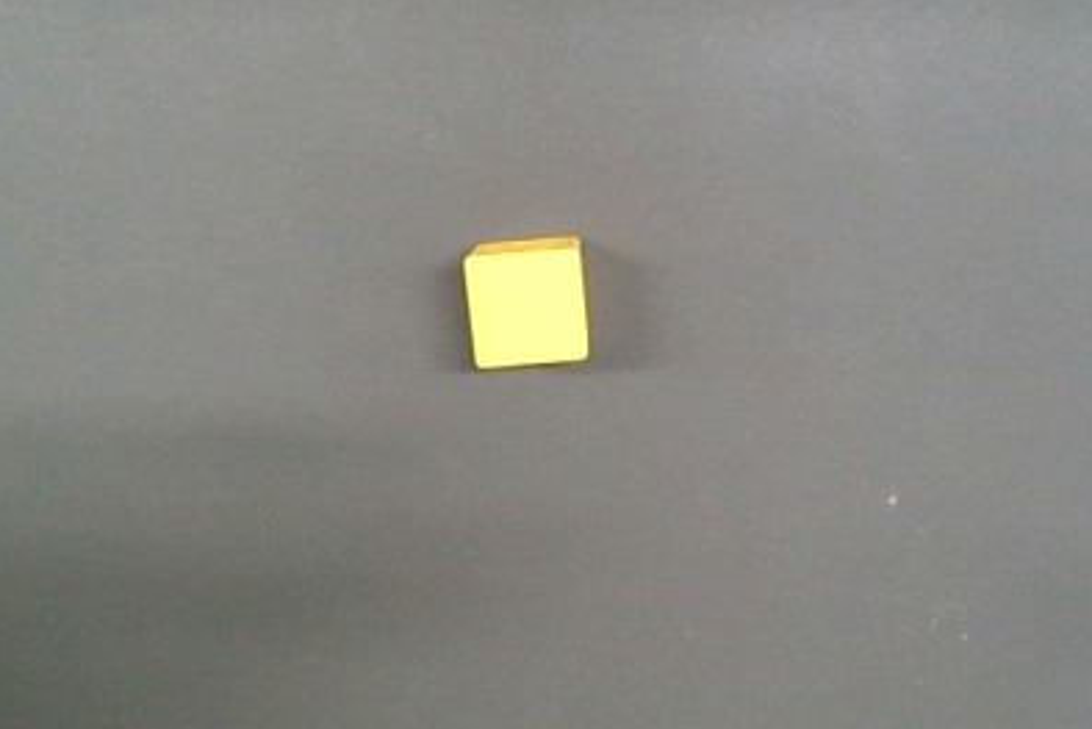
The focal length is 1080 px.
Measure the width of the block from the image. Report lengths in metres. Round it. 0.05 meters.
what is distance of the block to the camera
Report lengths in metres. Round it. 0.47 meters.
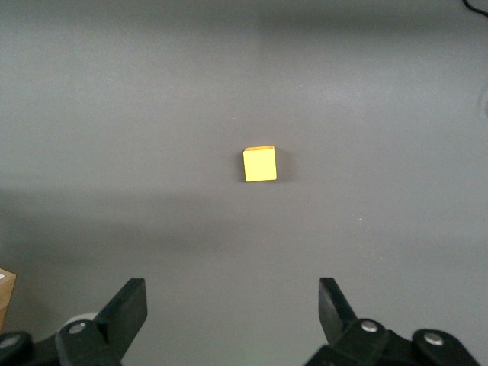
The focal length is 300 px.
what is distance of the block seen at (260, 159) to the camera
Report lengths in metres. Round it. 0.48 meters.
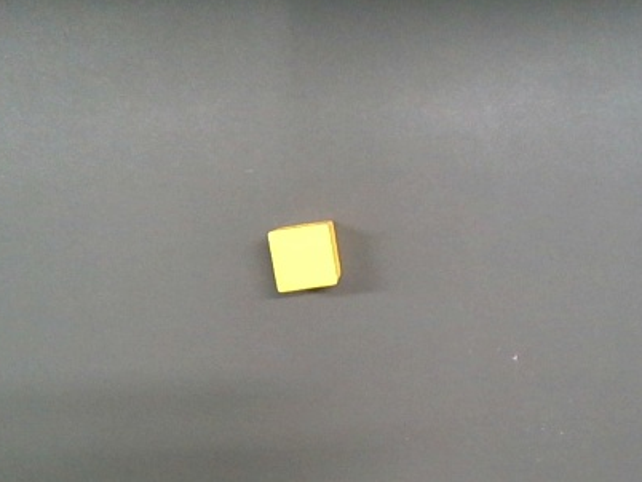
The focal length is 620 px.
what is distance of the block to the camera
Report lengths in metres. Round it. 0.50 meters.
